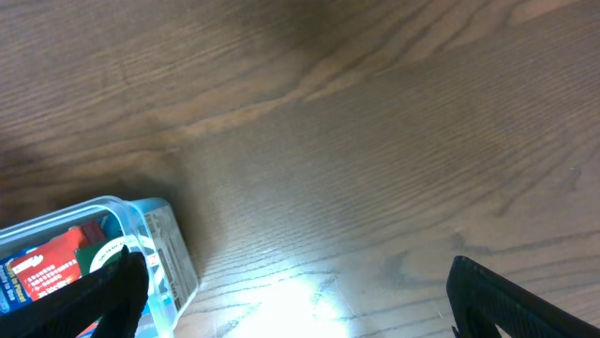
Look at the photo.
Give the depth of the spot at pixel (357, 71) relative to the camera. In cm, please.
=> 31.1 centimeters
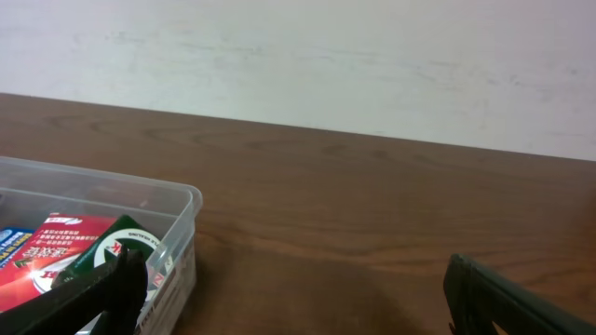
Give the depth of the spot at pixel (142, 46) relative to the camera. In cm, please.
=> 57.2 centimeters
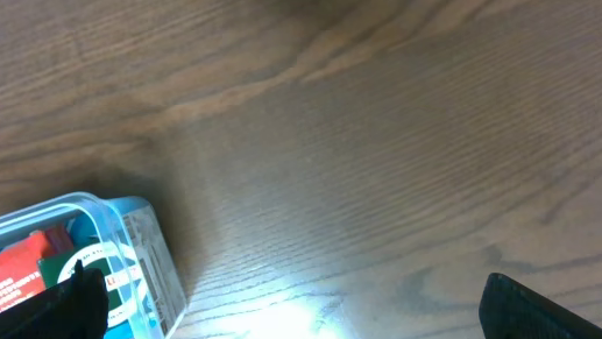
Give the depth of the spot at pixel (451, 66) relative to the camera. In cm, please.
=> 31.1 centimeters
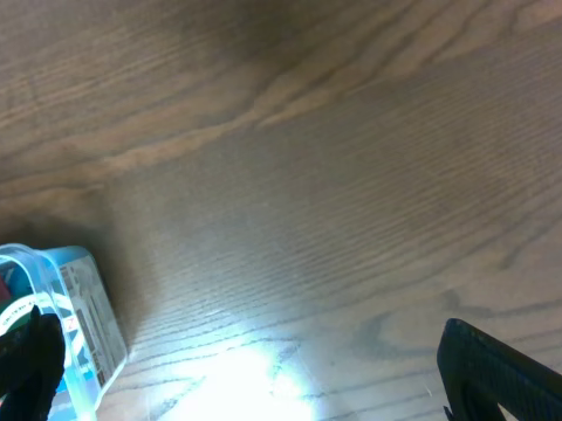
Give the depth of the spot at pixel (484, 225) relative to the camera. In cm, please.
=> 32.3 centimeters
